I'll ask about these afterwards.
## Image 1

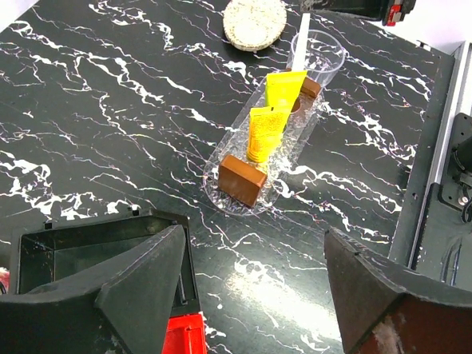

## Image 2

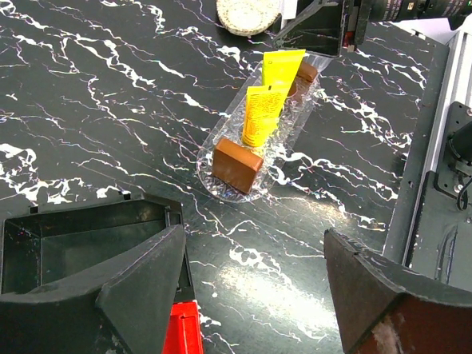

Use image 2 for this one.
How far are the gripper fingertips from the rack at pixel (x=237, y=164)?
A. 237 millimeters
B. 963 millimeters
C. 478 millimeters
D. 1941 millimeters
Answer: A. 237 millimeters
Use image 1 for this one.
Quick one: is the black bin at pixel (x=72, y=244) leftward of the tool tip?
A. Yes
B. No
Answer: A. Yes
